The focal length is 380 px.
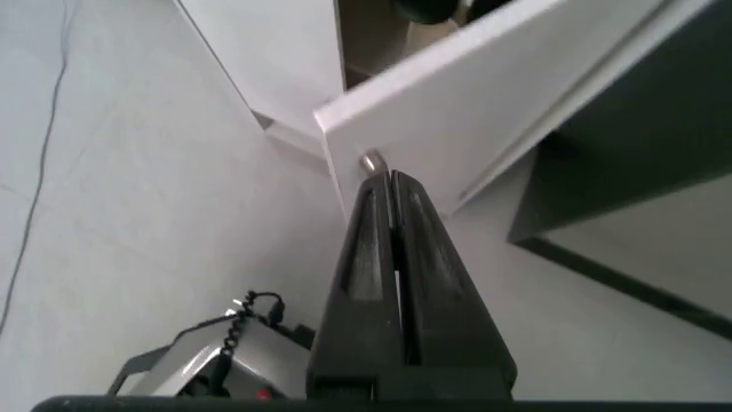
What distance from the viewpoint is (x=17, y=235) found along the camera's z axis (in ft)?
3.502

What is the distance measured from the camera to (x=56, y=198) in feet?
3.544

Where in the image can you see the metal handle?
[372, 164]

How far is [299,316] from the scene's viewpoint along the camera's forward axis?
97.5 centimetres

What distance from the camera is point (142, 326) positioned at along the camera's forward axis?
99.9cm

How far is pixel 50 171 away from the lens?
1.095 m

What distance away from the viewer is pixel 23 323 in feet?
3.369

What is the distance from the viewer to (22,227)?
107.0 cm

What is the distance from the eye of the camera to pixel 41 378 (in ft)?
3.284
